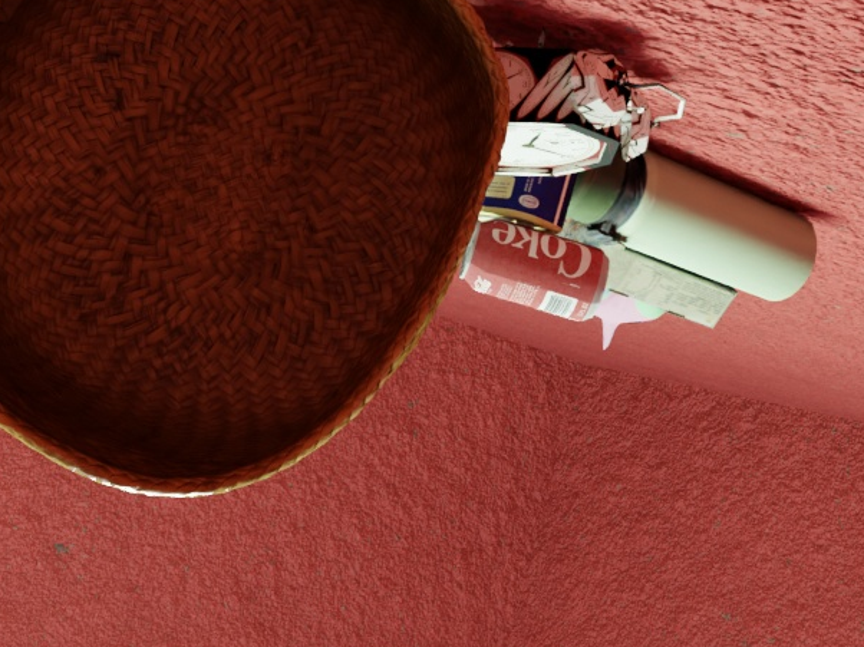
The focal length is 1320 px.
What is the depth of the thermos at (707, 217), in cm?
102.8
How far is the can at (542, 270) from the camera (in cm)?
92.4
